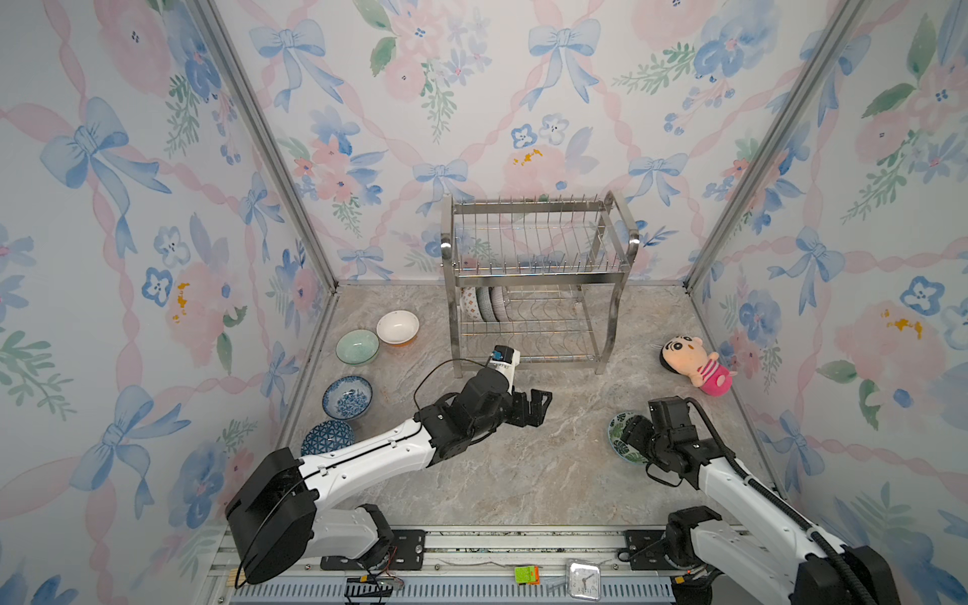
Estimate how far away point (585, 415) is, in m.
0.943
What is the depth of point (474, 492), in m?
0.831
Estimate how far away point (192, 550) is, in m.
0.689
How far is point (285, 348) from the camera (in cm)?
99.6
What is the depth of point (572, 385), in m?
1.000
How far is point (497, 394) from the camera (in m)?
0.591
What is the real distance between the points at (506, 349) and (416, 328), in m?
0.426
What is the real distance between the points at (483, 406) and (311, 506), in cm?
27.2
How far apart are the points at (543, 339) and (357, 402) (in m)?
0.532
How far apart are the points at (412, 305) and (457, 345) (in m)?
0.335
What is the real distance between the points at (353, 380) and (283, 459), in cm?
51.5
